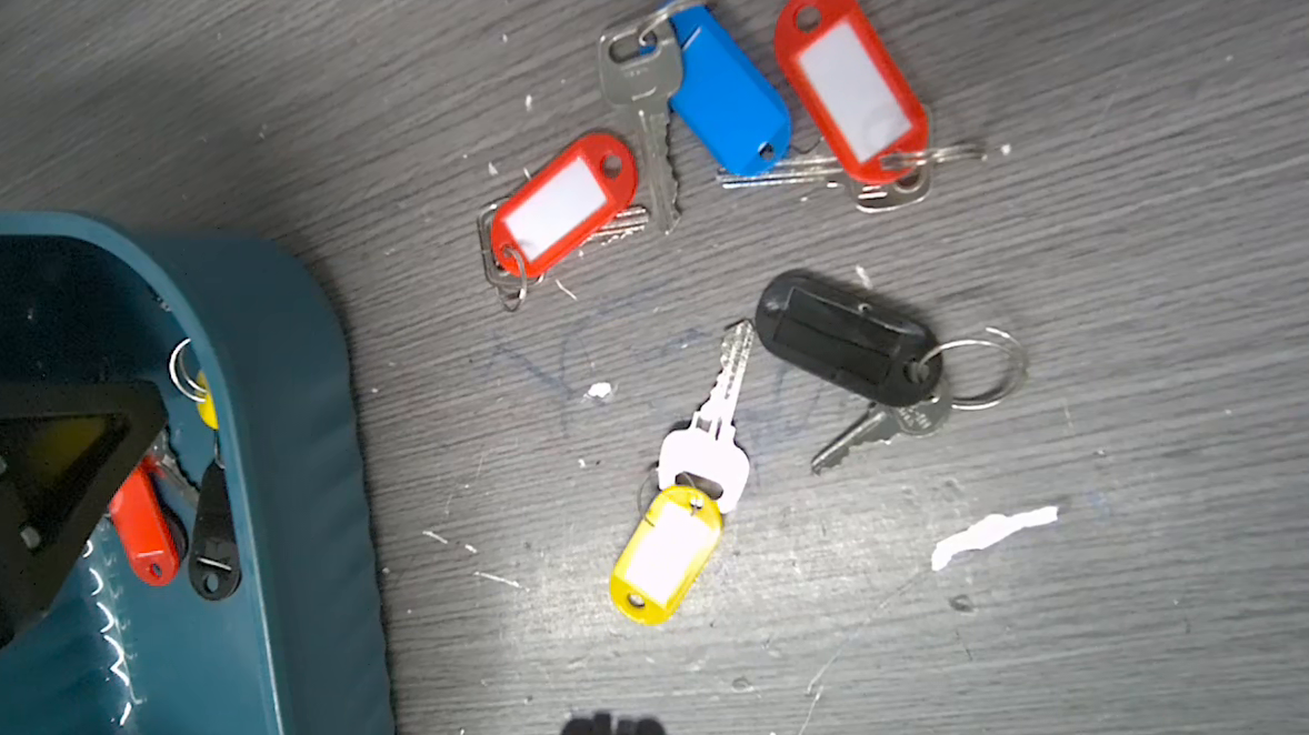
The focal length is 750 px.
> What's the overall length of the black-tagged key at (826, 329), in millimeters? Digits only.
49
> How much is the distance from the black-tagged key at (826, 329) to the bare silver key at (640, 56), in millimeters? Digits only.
85
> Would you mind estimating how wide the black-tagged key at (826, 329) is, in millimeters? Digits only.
23
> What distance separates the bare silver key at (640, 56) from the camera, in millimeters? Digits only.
202
